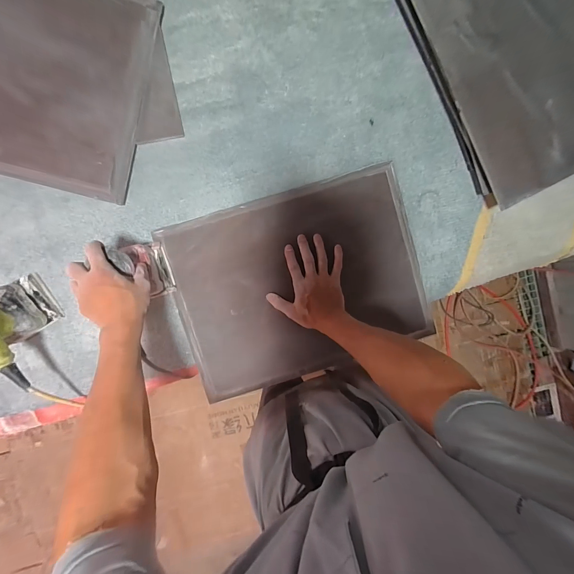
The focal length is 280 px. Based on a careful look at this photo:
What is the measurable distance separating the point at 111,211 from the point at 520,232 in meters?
0.83

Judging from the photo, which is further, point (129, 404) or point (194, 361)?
point (194, 361)

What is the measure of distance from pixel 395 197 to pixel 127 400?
1.890ft

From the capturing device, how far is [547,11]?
54.4 cm

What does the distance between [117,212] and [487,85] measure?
0.74 meters

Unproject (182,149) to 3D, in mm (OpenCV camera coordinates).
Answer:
(-206, -271, 552)

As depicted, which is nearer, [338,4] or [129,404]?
[129,404]

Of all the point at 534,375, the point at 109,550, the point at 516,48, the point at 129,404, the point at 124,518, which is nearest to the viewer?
the point at 109,550

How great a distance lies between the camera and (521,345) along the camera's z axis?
1397 mm

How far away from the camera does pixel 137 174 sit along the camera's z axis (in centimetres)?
55.3

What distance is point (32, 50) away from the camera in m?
0.50

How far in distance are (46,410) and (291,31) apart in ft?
3.01

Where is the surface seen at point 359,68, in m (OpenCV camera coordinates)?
(0.146, -0.439, 0.562)

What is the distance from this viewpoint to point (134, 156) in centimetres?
54.4

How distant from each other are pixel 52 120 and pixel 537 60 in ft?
2.94

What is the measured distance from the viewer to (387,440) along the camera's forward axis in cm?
31.8

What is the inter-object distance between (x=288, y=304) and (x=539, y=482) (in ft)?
1.35

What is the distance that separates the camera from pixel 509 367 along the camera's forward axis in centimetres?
140.1

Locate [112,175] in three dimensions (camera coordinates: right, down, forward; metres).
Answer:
(-0.329, -0.209, 0.526)

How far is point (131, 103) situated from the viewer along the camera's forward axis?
523 millimetres

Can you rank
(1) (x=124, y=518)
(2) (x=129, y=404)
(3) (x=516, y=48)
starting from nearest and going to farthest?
(1) (x=124, y=518) → (2) (x=129, y=404) → (3) (x=516, y=48)

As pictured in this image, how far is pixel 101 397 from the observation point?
33.4 centimetres
